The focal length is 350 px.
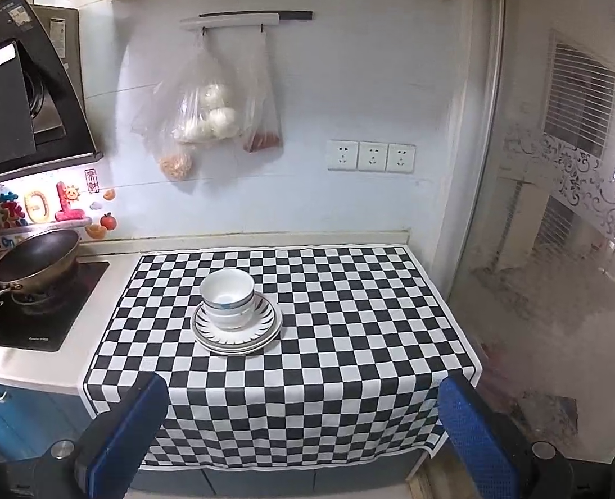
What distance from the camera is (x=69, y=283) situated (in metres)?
0.841

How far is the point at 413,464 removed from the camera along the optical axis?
0.994 m

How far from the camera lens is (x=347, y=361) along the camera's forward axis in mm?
727

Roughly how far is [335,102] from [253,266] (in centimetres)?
54.3

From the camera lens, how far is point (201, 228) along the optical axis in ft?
3.612

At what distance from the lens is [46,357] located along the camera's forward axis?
0.654 metres

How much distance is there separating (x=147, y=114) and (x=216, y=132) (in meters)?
0.230

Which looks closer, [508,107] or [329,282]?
[508,107]

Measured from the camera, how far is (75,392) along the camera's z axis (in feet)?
1.994

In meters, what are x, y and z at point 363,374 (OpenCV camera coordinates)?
(0.121, 0.262, 0.695)

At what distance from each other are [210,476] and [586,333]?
42.87 inches

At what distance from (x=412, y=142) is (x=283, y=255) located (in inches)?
21.35

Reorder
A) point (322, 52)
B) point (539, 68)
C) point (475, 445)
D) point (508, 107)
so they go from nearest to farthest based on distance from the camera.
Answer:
point (475, 445)
point (539, 68)
point (508, 107)
point (322, 52)

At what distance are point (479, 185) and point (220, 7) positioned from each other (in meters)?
0.870

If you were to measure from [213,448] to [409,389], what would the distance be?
1.613 feet

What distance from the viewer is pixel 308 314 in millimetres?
858

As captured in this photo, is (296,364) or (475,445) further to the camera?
(296,364)

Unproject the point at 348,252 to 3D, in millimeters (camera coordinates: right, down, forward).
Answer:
(132, 10, 1126)

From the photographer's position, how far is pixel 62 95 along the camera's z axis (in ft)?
2.245

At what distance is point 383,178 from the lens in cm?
107.0

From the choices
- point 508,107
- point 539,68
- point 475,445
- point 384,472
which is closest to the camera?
point 475,445

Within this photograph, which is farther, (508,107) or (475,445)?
(508,107)

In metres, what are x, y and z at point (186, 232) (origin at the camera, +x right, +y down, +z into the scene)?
(-0.400, -0.062, 1.104)
